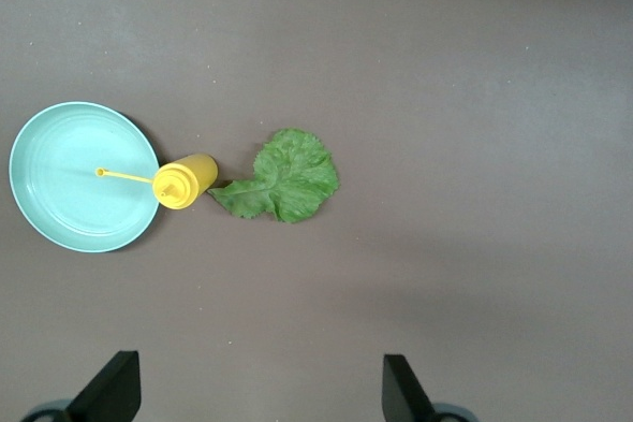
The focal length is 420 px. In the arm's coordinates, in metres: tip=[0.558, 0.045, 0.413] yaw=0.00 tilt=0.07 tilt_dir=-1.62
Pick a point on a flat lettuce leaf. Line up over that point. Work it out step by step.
Flat lettuce leaf: pixel (284, 178)
Spot straight below the gripper: (281, 202)
Error right in the image ≈ 0.005 m
Error up in the image ≈ 0.032 m
Image right, in the arm's axes = (cos(yaw), sin(yaw)) = (cos(0.00), sin(0.00)) = (1.000, 0.000)
Image up, in the arm's axes = (-sin(yaw), cos(yaw)) = (0.000, 1.000)
Move = error right × image right + error up × image up = 0.005 × (1.000, 0.000) + 0.032 × (0.000, 1.000) = (0.005, 0.032) m
Target = tip + move = (0.558, 0.045) + (0.005, 0.032) = (0.563, 0.077) m
Distance to move = √(0.005² + 0.032²) = 0.032 m
Lined up already (within 0.02 m)? 0.032 ≥ 0.02, so no
